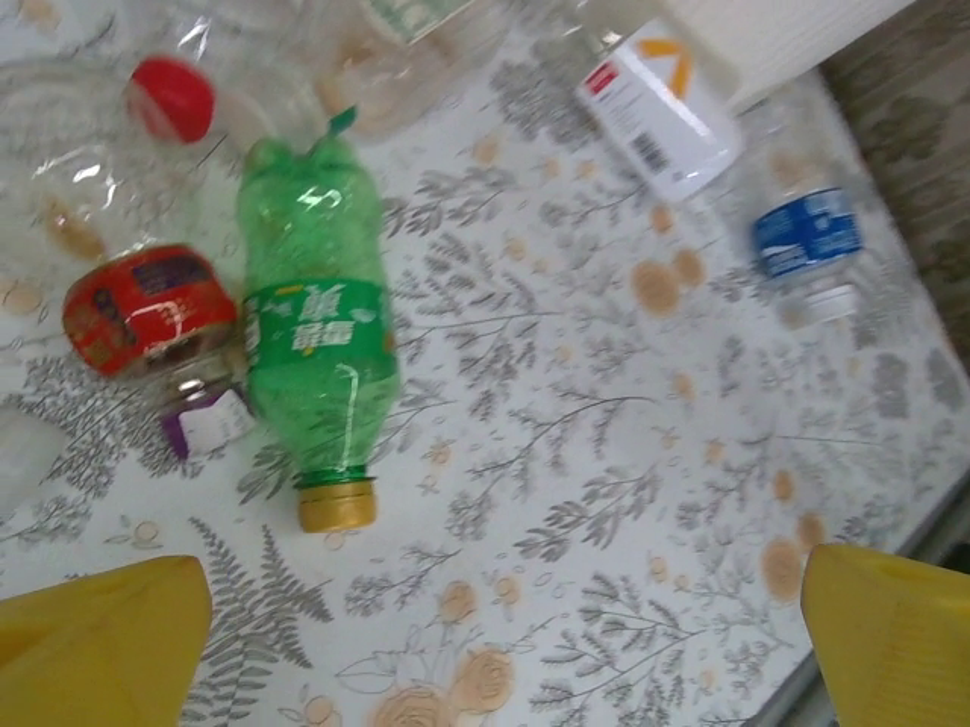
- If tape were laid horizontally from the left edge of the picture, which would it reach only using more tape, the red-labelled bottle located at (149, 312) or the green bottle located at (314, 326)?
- the green bottle
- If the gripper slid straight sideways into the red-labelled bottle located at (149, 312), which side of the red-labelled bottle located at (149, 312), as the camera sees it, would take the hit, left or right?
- right
